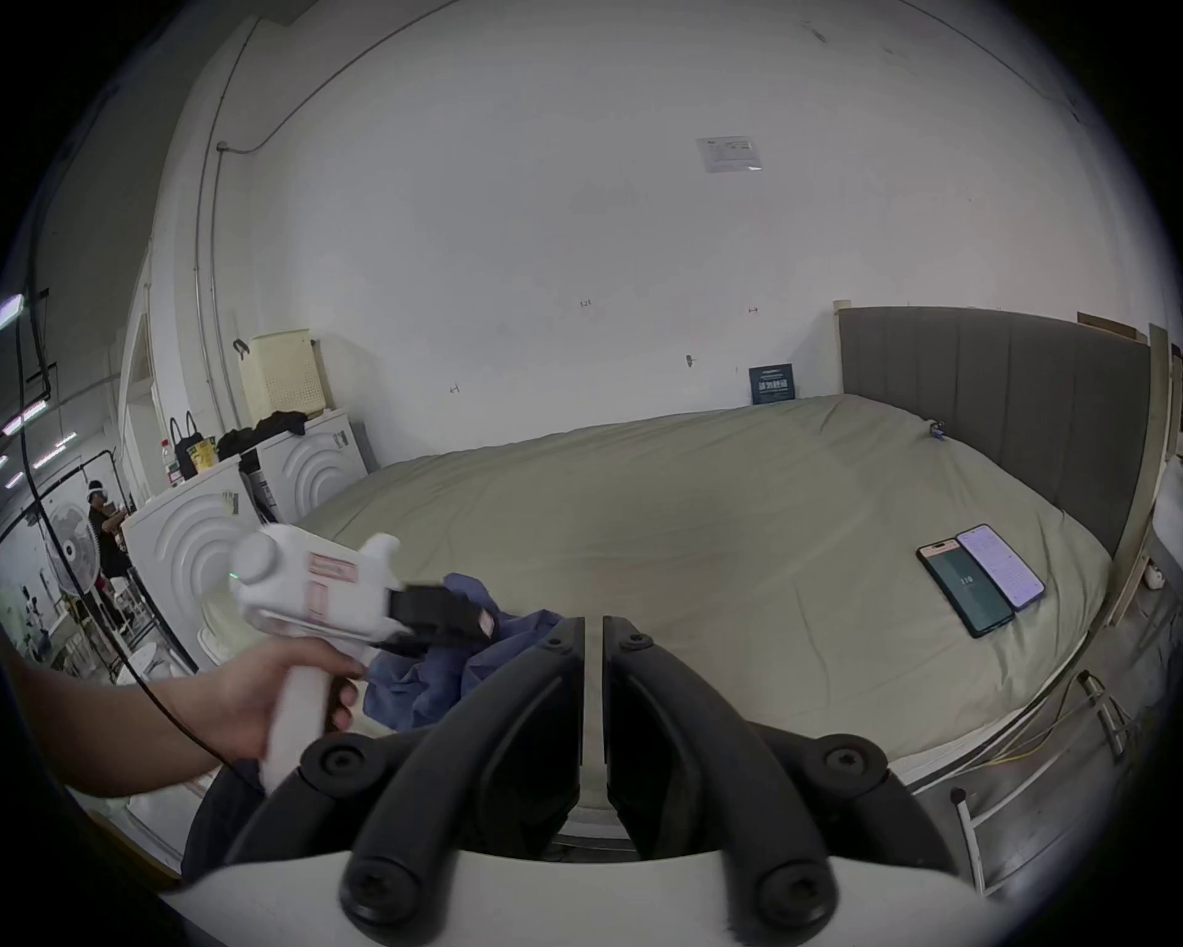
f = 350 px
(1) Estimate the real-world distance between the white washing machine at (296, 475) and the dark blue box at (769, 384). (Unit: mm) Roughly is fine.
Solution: 1918 mm
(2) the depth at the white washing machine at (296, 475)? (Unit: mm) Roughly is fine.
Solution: 1108 mm
